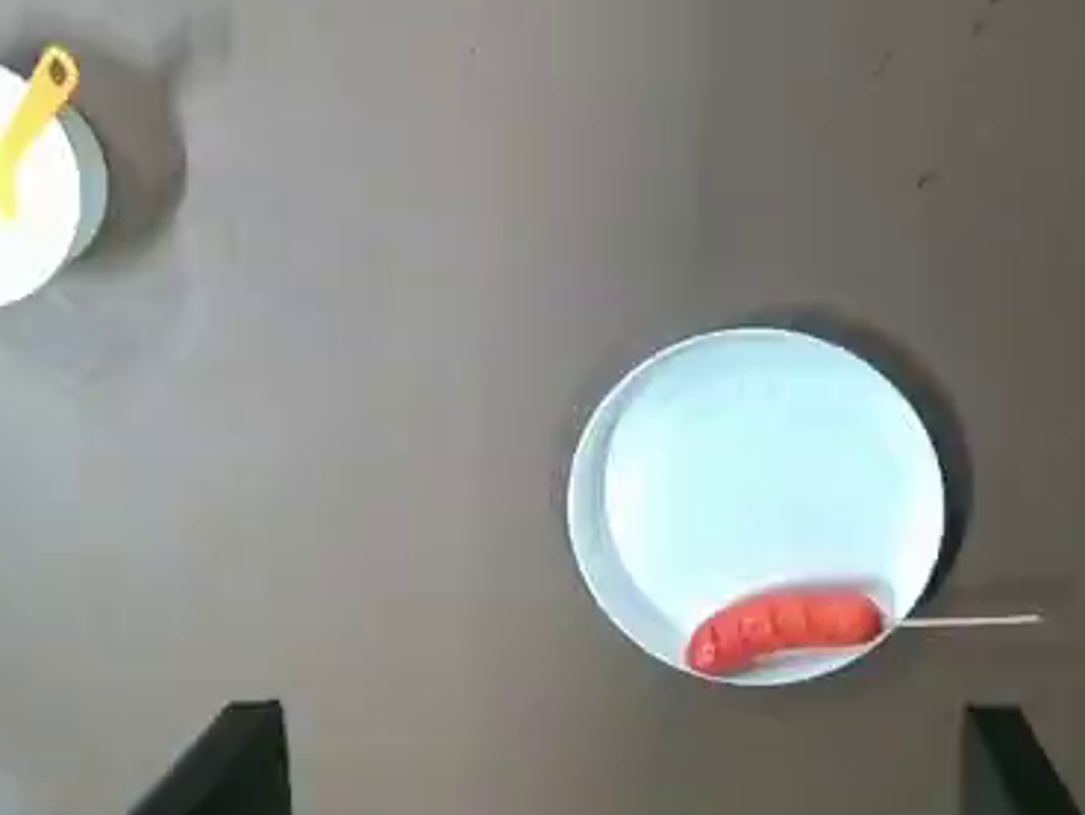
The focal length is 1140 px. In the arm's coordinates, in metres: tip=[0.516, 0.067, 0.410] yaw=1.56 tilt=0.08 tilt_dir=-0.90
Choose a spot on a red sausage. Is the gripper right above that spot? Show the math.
Red sausage: at (783, 628)
Going straight down, the gripper lands at: (731, 290)
Gap right in the picture ~ 0.027 m
Gap up in the picture ~ -0.162 m
Picture right, in the arm's axes = (cos(yaw), sin(yaw)) = (cos(1.56), sin(1.56)) = (0.011, 1.000)
Picture up, in the arm's axes = (-sin(yaw), cos(yaw)) = (-1.000, 0.011)
Move = gap right * picture right + gap up * picture up = 0.027 * (0.011, 1.000) + (-0.162) * (-1.000, 0.011) = (0.162, 0.025) m
Goal = tip + move = (0.516, 0.067) + (0.162, 0.025) = (0.678, 0.092) m
Distance to move = sqrt(0.162**2 + 0.025**2) = 0.164 m
Lined up (within 0.02 m)? 0.164 >= 0.02, so no
